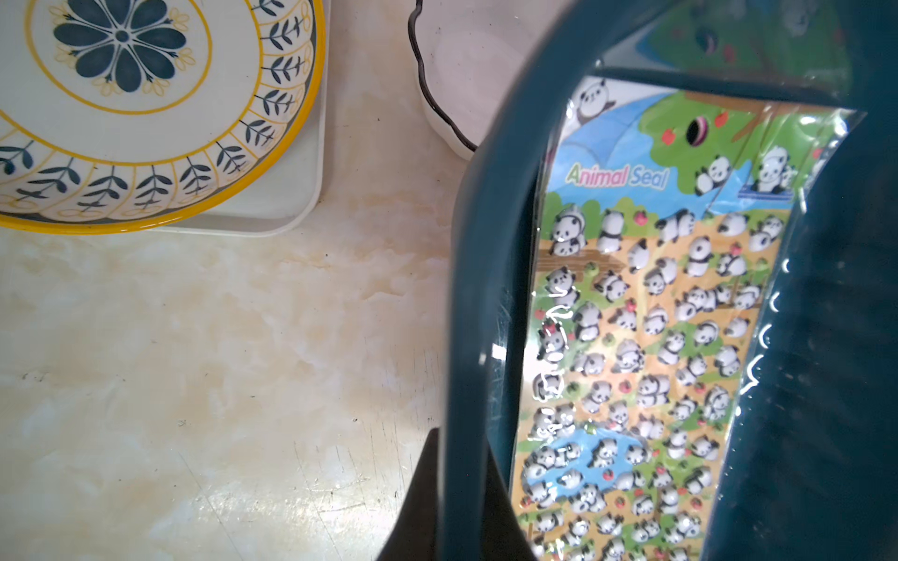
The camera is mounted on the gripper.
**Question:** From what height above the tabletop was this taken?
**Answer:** 21.1cm

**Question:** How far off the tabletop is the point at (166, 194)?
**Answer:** 1.9cm

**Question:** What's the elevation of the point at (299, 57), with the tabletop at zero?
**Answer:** 2.4cm

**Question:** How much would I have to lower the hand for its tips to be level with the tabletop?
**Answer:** 11.8cm

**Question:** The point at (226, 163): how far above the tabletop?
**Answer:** 1.5cm

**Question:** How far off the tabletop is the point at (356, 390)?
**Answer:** 0.0cm

